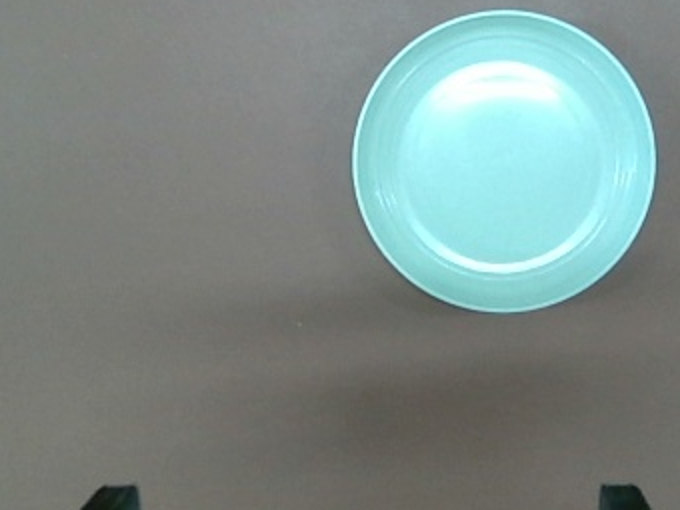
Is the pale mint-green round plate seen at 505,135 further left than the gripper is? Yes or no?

no

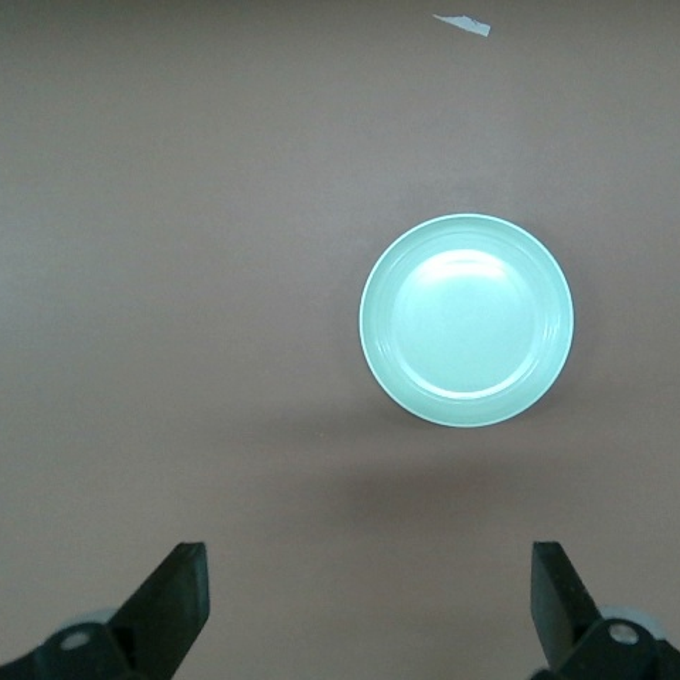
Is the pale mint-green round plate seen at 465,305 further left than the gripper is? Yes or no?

no

